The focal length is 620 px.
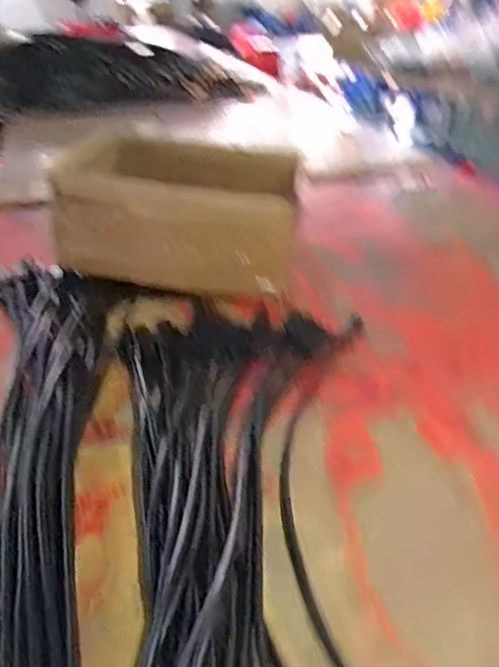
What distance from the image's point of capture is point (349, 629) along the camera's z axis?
51.0cm

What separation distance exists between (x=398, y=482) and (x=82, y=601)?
1.098 feet

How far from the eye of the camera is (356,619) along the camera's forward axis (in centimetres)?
51.8

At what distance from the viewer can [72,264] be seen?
1046 millimetres

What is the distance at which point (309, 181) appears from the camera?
5.651 feet

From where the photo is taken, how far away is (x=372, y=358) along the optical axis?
90.4cm

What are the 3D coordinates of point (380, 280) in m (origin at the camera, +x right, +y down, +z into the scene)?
(0.231, -0.093, 1.079)

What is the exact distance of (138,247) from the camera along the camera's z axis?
1001 millimetres

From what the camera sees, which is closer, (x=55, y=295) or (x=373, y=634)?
(x=373, y=634)

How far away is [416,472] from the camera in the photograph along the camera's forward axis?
0.671 meters

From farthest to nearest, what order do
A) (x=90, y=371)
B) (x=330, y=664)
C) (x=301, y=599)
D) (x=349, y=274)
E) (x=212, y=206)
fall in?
(x=349, y=274)
(x=212, y=206)
(x=90, y=371)
(x=301, y=599)
(x=330, y=664)

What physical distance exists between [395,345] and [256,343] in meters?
0.215

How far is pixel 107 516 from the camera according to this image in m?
0.644

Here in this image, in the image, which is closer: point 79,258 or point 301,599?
point 301,599

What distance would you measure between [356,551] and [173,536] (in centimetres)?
17.6

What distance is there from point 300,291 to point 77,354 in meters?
0.377

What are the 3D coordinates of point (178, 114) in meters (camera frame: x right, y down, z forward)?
(-0.313, -0.979, 2.806)

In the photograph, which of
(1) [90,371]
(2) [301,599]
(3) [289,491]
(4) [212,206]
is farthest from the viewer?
(4) [212,206]

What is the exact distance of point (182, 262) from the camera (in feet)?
3.315

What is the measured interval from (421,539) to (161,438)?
0.301 meters

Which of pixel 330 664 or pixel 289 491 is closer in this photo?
pixel 330 664

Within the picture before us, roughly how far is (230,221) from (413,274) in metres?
0.353

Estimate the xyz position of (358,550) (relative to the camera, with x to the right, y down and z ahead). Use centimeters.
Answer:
(10.4, 20.6, 58.1)
